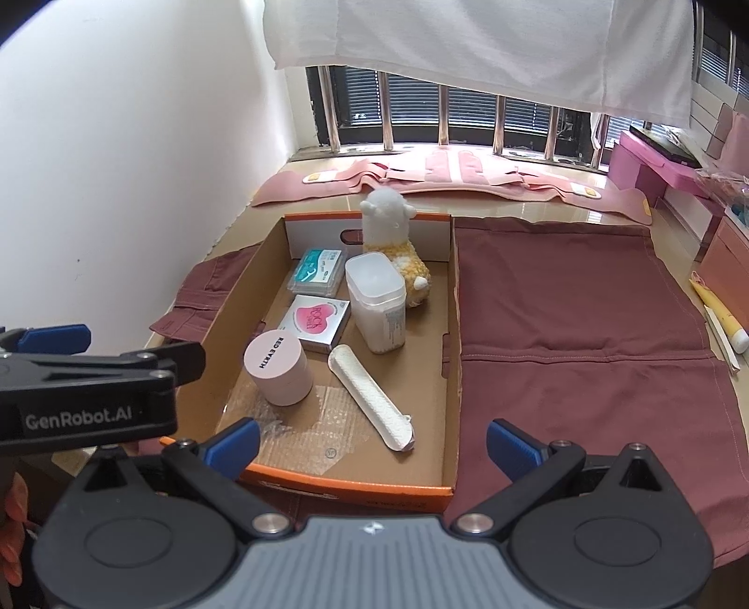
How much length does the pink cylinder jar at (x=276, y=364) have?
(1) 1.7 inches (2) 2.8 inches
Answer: 2
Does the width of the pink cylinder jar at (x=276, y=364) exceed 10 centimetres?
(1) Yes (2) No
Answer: 2
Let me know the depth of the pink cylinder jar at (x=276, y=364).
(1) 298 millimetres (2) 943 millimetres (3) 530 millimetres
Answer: 1
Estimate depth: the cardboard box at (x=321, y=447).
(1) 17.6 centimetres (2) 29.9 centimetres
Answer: 2
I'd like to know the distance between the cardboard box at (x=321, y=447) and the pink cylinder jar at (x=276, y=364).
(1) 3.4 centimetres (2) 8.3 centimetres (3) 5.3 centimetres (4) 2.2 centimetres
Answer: 2
